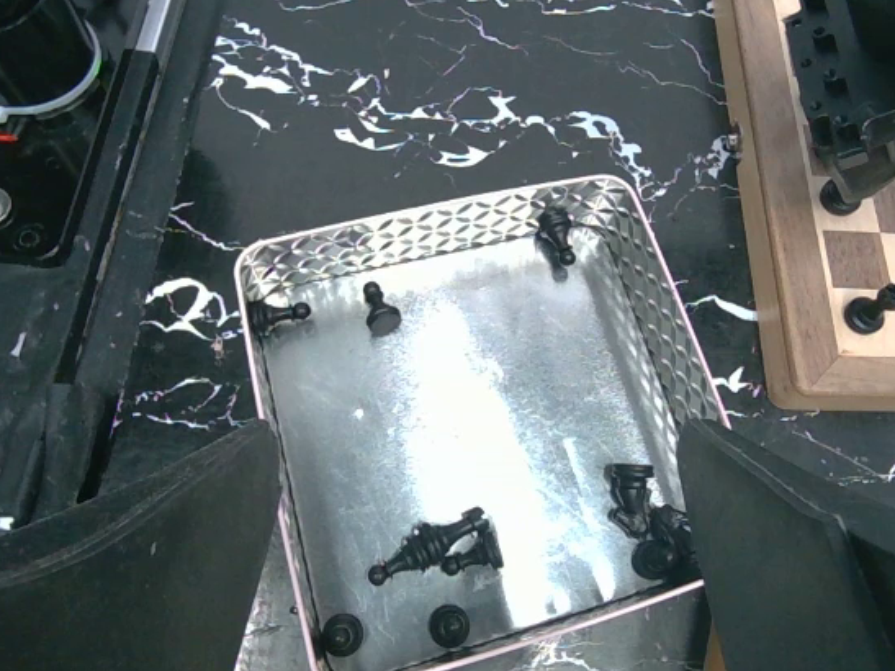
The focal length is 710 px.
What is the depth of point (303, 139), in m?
0.357
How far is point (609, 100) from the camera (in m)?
0.385
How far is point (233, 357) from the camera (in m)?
0.314
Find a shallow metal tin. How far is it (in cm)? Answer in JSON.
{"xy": [534, 382], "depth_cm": 32.1}
